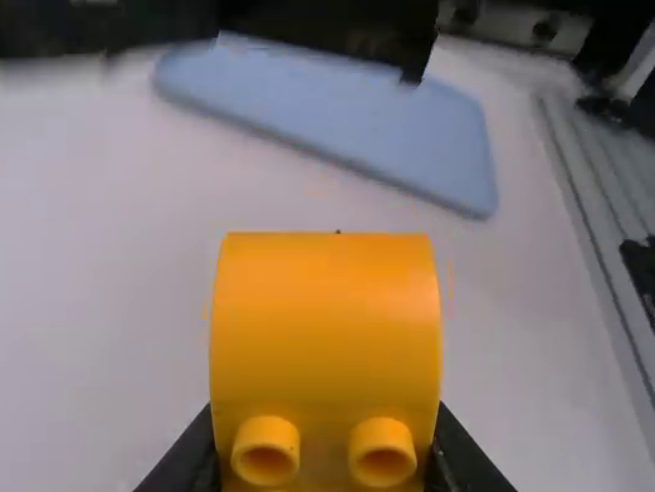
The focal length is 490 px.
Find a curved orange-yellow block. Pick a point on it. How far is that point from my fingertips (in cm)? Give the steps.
Where the fingertips would meet: at (321, 422), depth ≈ 9.5 cm
Curved orange-yellow block: at (327, 313), depth ≈ 7.0 cm
Ahead = object depth - fingertip depth = 7.0 - 9.5 = -2.5 cm
Right of the fingertips ≈ 0.1 cm
Down from the fingertips ≈ -2.4 cm
Total distance = √(ahead² + right² + down²) = √((-2.5)² + 0.1² + (-2.4)²) = 3.5 cm
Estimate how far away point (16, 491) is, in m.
0.22
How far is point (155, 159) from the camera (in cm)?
40.2
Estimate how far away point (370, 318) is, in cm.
7.0
